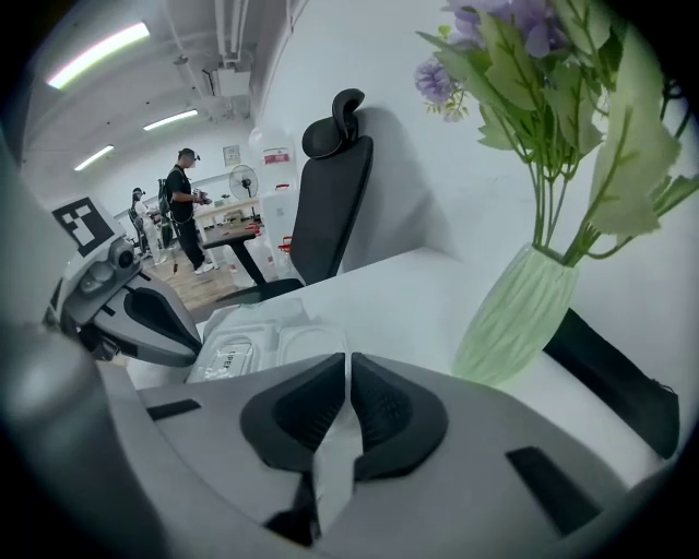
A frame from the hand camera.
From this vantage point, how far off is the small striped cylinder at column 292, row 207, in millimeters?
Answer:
Not in view
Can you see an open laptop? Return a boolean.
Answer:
False
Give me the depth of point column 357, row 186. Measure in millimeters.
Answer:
303 mm
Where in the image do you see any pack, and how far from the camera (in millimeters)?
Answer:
column 257, row 344, 123 mm
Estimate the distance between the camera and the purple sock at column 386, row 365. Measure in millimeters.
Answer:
No purple sock in this image
